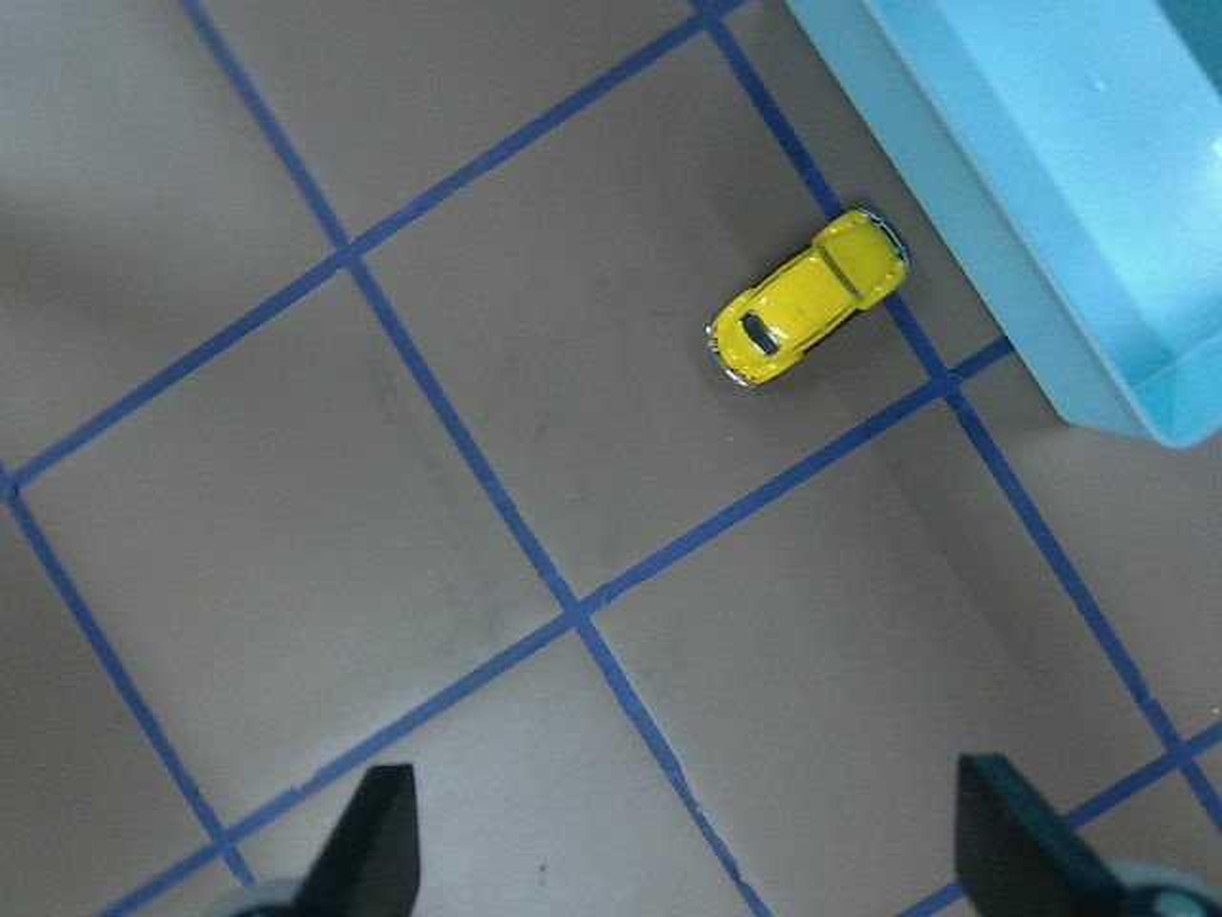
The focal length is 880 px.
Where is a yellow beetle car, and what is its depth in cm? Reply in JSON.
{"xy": [854, 262], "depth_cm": 45.3}
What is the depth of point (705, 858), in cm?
49.7
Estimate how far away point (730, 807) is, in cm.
49.5
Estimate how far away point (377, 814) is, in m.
0.126
